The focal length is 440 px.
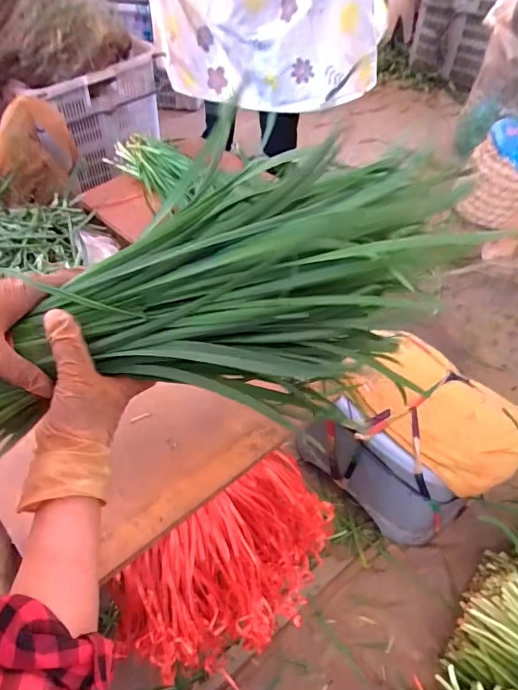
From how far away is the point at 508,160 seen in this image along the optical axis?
131.0 cm

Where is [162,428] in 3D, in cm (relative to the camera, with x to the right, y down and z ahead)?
(-11.2, 10.1, 48.3)

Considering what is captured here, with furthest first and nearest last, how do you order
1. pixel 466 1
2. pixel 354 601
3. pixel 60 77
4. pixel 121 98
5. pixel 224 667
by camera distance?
pixel 466 1 > pixel 121 98 > pixel 60 77 > pixel 354 601 > pixel 224 667

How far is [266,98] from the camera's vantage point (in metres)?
1.31

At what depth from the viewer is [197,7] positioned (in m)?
1.20

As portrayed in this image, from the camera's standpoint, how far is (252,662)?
0.63m

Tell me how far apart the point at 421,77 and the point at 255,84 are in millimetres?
1001

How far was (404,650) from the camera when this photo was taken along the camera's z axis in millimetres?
659

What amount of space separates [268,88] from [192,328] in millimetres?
1177

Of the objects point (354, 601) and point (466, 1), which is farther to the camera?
point (466, 1)

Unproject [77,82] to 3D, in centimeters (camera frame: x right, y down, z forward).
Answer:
(-48.8, -67.1, 125.3)

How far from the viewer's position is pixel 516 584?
0.61m

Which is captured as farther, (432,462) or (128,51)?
(128,51)

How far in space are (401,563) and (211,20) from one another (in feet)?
4.28

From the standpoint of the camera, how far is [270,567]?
0.51 metres

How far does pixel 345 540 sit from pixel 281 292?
63.9 centimetres

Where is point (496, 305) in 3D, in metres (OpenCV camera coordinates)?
(0.626, -0.081, 1.273)

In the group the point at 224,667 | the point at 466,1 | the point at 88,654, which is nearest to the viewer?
the point at 88,654

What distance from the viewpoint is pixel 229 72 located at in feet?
4.29

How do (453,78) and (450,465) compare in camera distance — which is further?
(453,78)

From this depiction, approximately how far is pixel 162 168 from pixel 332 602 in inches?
37.13

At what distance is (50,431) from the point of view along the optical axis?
0.940 ft

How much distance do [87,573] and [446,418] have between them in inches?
25.44
